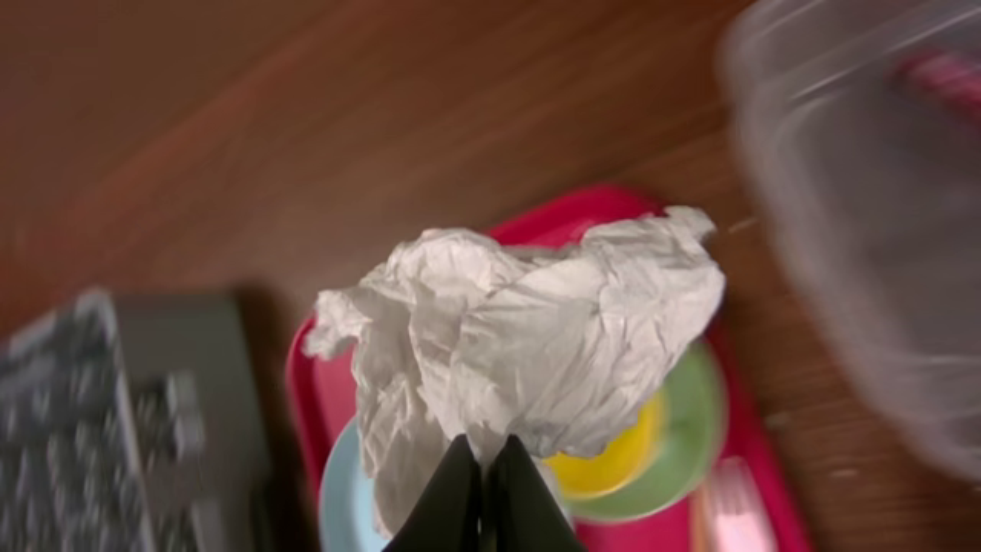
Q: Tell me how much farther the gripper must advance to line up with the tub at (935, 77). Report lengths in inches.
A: That'd be 7.5 inches.
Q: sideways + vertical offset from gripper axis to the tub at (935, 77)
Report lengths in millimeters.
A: It's 219 millimeters right and 59 millimeters up.
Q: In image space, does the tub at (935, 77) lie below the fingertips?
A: No.
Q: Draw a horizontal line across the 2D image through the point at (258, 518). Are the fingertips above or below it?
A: In the 2D image, the fingertips are above the point at (258, 518).
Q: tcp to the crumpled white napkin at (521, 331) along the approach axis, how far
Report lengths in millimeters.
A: It's 31 millimeters.
